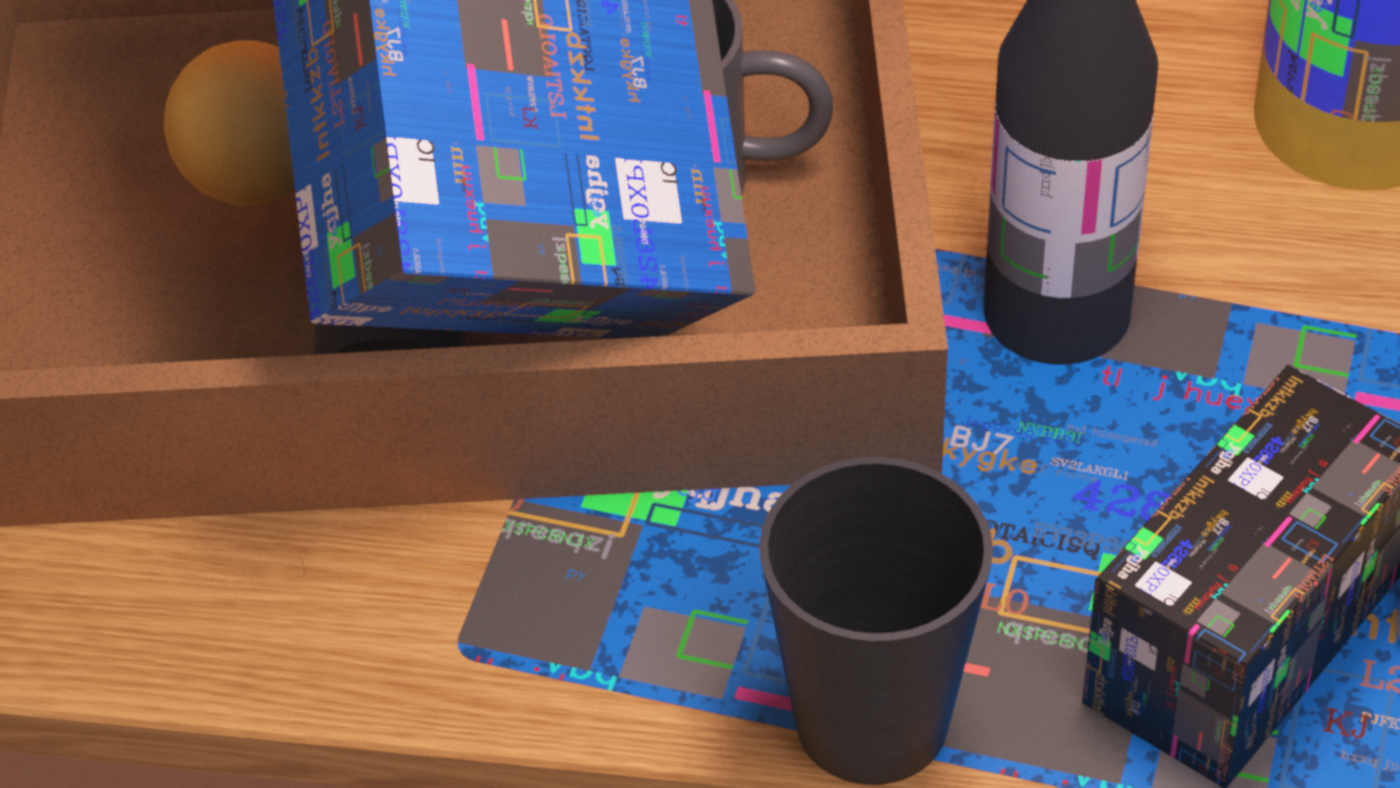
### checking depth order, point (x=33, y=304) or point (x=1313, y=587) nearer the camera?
Point (x=1313, y=587)

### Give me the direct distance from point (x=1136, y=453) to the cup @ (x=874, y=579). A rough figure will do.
15cm

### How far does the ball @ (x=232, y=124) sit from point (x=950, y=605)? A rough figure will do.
35cm

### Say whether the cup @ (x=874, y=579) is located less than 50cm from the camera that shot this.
No

